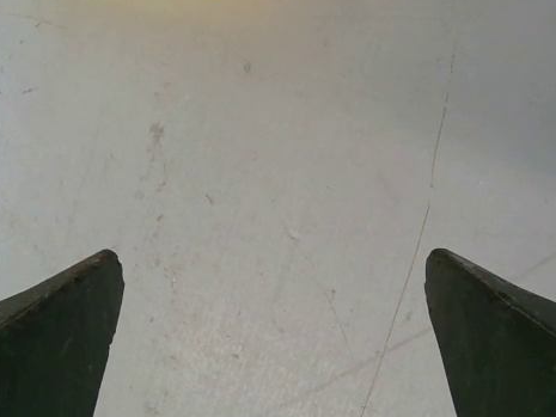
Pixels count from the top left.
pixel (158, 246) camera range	31.3 cm
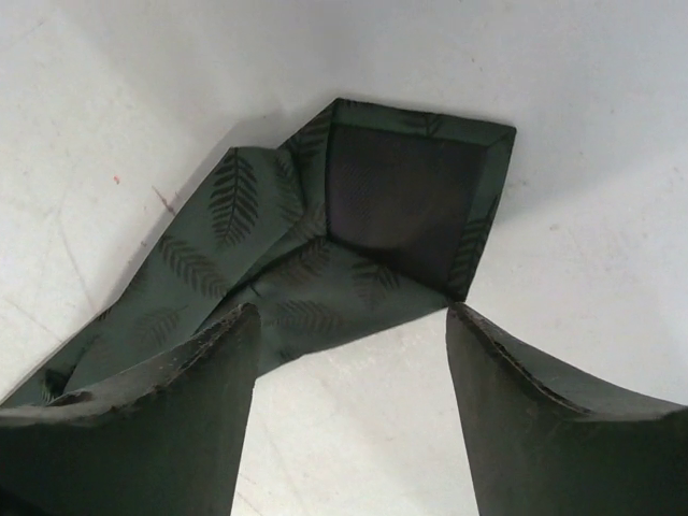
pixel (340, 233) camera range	17.1 cm
